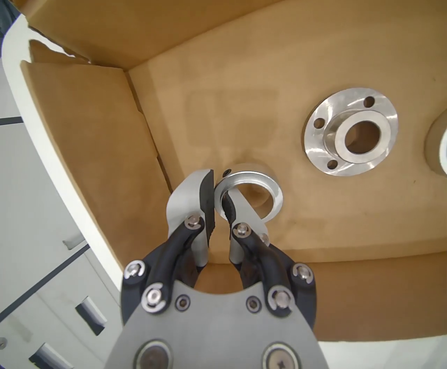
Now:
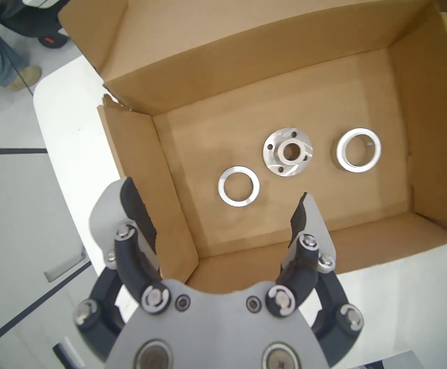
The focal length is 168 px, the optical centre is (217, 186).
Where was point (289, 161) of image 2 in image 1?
[352, 154]
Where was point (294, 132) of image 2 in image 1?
[370, 98]
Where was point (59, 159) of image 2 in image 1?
[38, 134]
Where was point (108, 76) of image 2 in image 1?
[31, 11]
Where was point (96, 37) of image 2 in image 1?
out of view
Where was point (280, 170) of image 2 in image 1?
[332, 166]
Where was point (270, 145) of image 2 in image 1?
[320, 120]
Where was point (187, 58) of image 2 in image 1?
out of view
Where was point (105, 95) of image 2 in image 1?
[32, 42]
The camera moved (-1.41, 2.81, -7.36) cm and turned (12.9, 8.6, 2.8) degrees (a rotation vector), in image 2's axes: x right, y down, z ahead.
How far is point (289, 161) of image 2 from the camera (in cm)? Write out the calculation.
Match in image 1: (352, 154)
Lens distortion: too large to triangulate
Depth by eye ≈ 17.9 cm
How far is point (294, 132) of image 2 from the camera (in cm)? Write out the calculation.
Match in image 1: (370, 98)
Lens distortion: too large to triangulate
Depth by eye ≈ 19.1 cm
